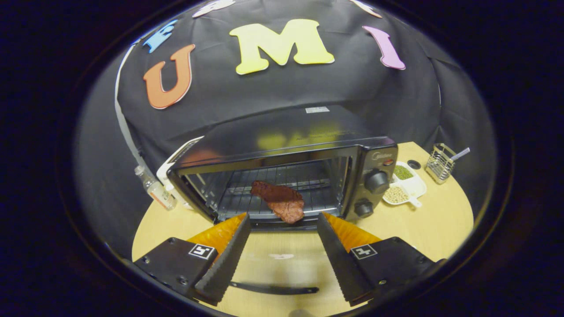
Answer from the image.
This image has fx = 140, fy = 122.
1. Is the oven near (282, 176) more distant from the camera than 43 cm? Return a boolean.
false
2. Now find how far the oven near (282, 176) is from pixel (328, 225). Round it.
23 cm
3. Check whether the distance from the camera to pixel (217, 136) exceeds 20 cm. Return a boolean.
true
4. Distance of the meat near (282, 201) from camera < 20 cm? Return a boolean.
false
5. How far away does pixel (271, 225) sit from the point where this was shot? Round it.
24 cm
6. Pixel (328, 225) and pixel (268, 90): which one is nearer to the camera?
pixel (328, 225)
